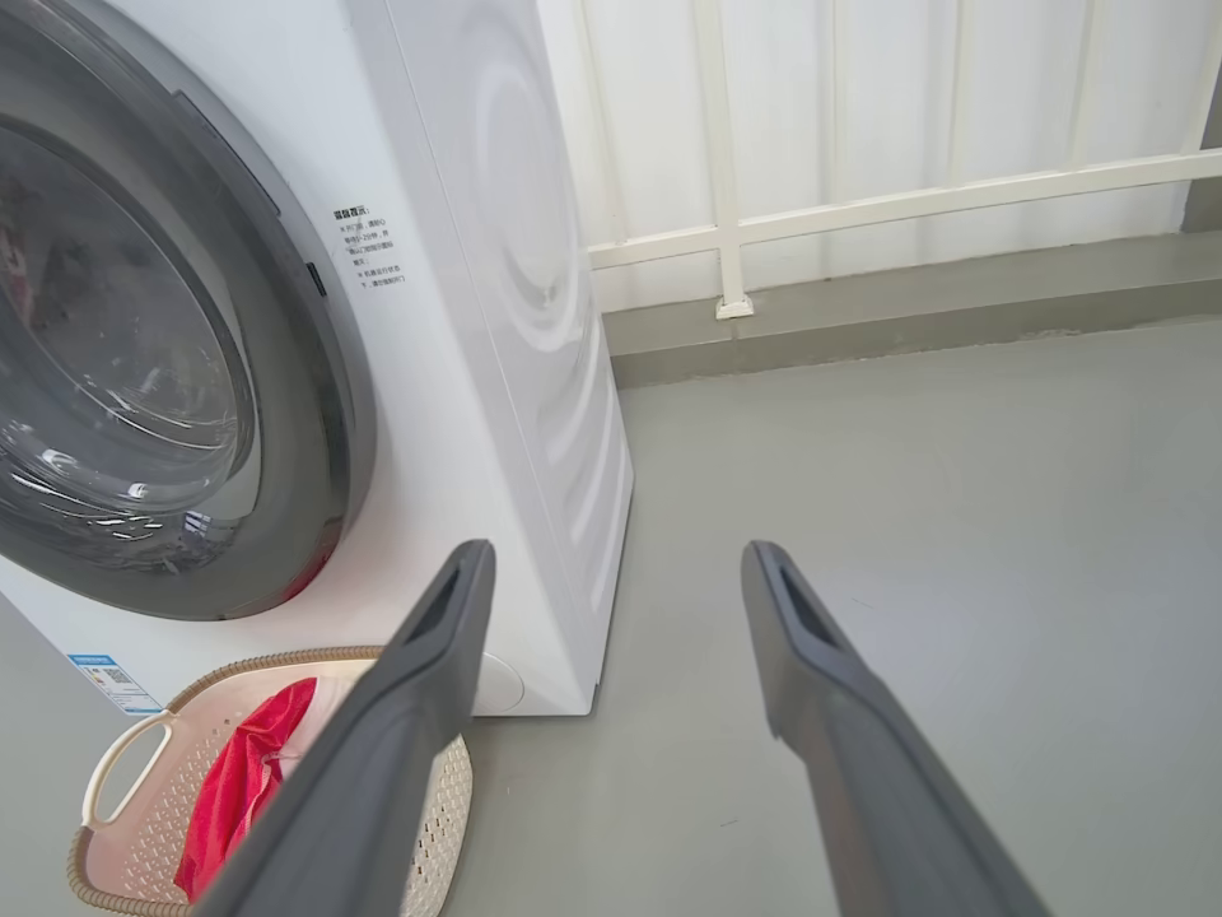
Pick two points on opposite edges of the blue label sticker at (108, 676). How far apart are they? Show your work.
Real size ≈ 10.6 cm
Endpoints: (85, 654), (149, 715)
Apparent size = √((149 − 85)² + (715 − 654)²) = 88 px
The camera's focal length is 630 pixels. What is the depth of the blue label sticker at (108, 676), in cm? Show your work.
Depth = focal length × real size ÷ apparent size = 630 × 10.6 ÷ 88 = 75.9 cm
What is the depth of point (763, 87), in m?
1.162
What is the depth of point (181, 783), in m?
0.591
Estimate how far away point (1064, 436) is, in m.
0.882
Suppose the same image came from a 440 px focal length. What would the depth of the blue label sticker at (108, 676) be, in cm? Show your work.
Depth = focal length × real size ÷ apparent size = 440 × 10.6 ÷ 88 = 53.0 cm
